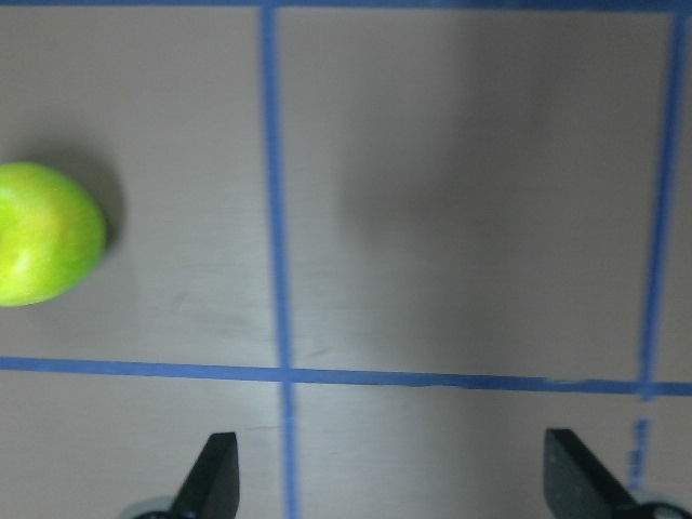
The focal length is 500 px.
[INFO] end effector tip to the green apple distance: 23.6 cm
